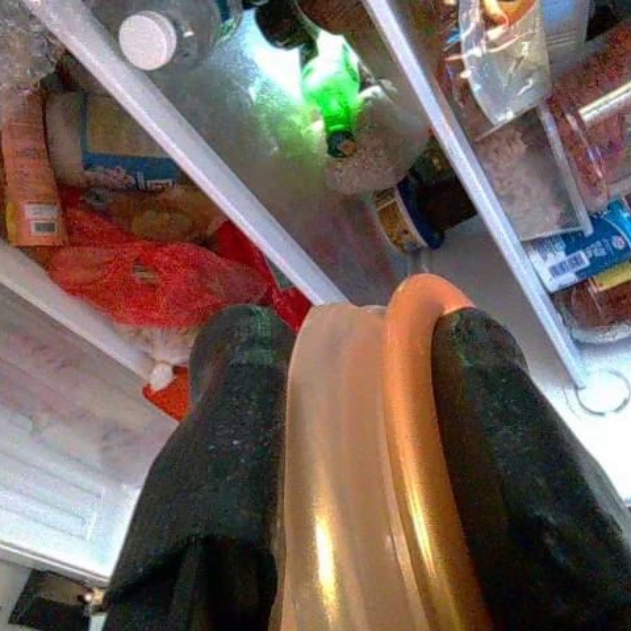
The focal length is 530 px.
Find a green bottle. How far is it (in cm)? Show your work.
Pixel: (329, 62)
Opposite edges: (304, 96), (358, 93)
Apparent size = √((358 − 304)² + (96 − 93)²) = 54 px
Real size ≈ 6.2 cm
Depth = focal length × real size / apparent size = 530 × 6.2 / 54 = 60.9 cm
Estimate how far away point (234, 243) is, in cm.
53.3
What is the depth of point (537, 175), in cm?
33.9
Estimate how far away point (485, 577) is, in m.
0.063
